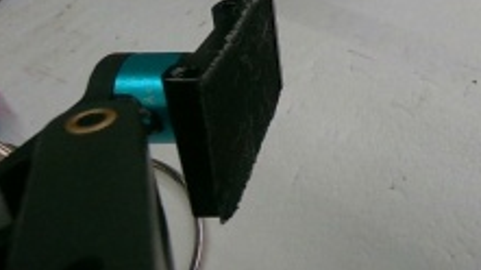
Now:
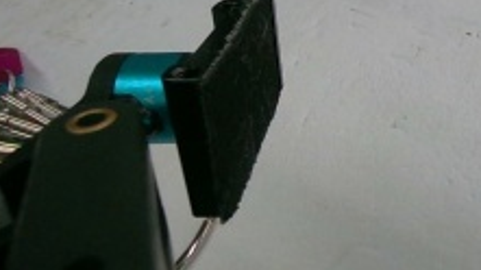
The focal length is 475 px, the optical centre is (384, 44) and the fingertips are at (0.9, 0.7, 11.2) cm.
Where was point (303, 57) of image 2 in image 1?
[295, 105]
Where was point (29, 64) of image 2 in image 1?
[4, 105]
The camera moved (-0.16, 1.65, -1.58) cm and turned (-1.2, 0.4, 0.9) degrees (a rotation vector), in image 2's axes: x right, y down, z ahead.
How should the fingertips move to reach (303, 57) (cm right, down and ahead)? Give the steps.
Same point in image 1: (295, 105)
Lens distortion: small
With the camera's turn undone = (295, 105) rotated by (1.2, -0.4, -0.9) degrees = (293, 96)
Disparity in y = 96 - 57 = 39 px
Pixels from centre = 96 - 44 = 52 px
Depth = (focal length · move down - pixels from centre · move ahead) / disparity = (475 · 1.65 - 52 · (-1.58)) / 39 = (783.75 - (-82.16)) / 39 = 865.91 / 39 = 22.2 cm
Right of the camera = (x - centre x) · depth / focal length = (303 - 384) · 22.2 / 475 = -3.8 cm
Down from the camera = (y - centre y) · depth / focal length = (57 - 44) · 22.2 / 475 = 0.6 cm
Offset = (right, down, depth) - fingertips = (-3.8, 0.6, 22.2) - (0.9, 0.7, 11.2) = (-4.7, -0.1, 11.0) cm
Would the fingertips close on that exact spot? no
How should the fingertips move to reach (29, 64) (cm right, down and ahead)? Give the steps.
Same point in image 1: (4, 105)
Lens distortion: small
With the camera's turn undone = (4, 105) rotated by (1.2, -0.4, -0.9) degrees = (0, 101)
Disparity in y = 101 - 64 = 37 px
Pixels from centre = 101 - 44 = 57 px
Depth = (focal length · move down - pixels from centre · move ahead) / disparity = (475 · 1.65 - 57 · (-1.58)) / 37 = (783.75 - (-90.06)) / 37 = 873.81 / 37 = 23.6 cm
Right of the camera ≈ -17.9 cm
Down from the camera ≈ 1.0 cm
Offset = (right, down, depth) - fingertips = (-17.9, 1.0, 23.6) - (0.9, 0.7, 11.2) = (-18.8, 0.3, 12.4) cm
Would the fingertips close on that exact spot? no
